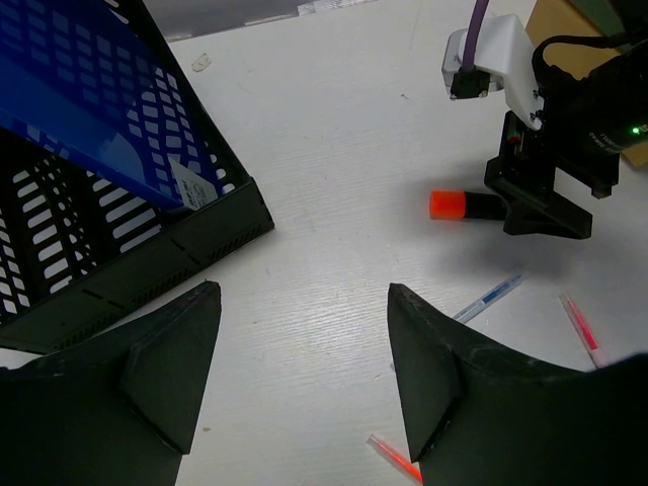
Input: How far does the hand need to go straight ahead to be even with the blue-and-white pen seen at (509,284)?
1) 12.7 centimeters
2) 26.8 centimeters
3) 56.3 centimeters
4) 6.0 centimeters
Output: 1
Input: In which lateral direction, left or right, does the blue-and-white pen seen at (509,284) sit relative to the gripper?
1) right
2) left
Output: 1
